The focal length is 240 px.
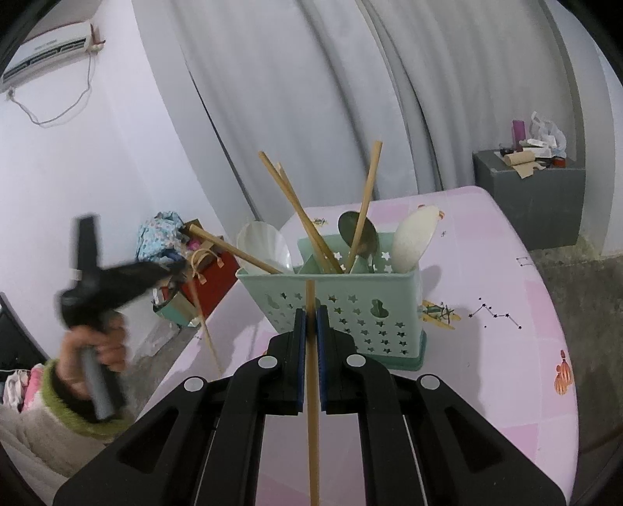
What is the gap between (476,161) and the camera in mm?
861

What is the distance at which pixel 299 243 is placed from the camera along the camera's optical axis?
27.8 centimetres

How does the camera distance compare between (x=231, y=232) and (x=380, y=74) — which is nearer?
(x=380, y=74)

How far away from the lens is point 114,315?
0.647ft

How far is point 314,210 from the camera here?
0.726 metres

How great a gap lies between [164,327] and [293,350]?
1625mm

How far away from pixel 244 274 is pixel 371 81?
944 mm

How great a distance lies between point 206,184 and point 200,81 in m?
0.676

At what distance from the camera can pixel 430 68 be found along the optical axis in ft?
2.170

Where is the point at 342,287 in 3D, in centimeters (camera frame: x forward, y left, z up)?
(19.5, -2.7, -2.4)

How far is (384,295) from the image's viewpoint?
0.182 m

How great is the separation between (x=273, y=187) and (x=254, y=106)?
1.608 feet

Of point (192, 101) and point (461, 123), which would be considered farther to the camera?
point (192, 101)

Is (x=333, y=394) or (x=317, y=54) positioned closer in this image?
(x=333, y=394)

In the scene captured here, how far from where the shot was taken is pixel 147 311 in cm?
134.5

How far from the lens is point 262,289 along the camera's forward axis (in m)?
0.249

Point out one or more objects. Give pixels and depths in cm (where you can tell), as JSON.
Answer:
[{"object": "star-punched caddy", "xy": [370, 311], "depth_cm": 20.1}, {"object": "grey cabinet", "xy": [530, 199]}]

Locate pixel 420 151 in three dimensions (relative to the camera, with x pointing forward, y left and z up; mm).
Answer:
(900, -489, 468)
